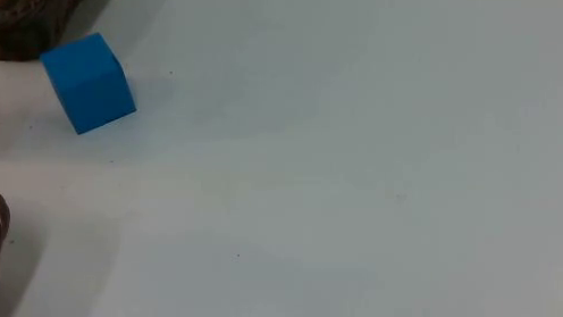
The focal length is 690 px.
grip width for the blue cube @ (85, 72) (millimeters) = 50
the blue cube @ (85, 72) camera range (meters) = 0.52
